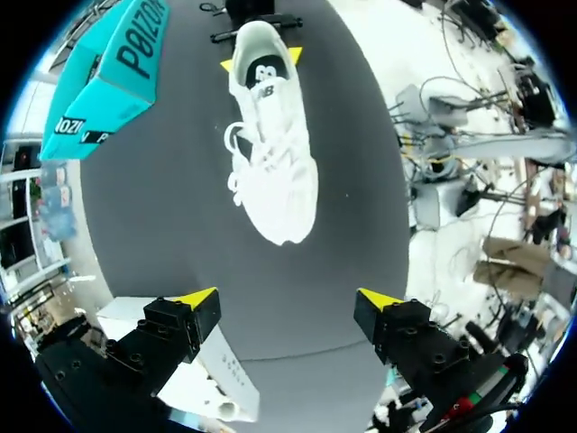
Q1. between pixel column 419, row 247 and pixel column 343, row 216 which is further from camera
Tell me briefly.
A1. Pixel column 419, row 247.

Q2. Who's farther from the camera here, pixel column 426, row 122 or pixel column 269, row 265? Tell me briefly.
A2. Pixel column 426, row 122 sits farther back.

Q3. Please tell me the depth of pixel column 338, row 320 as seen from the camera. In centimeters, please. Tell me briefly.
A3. I'd estimate 32.1 centimetres.

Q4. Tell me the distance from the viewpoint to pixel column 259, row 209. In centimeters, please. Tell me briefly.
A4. Roughly 21.9 centimetres.

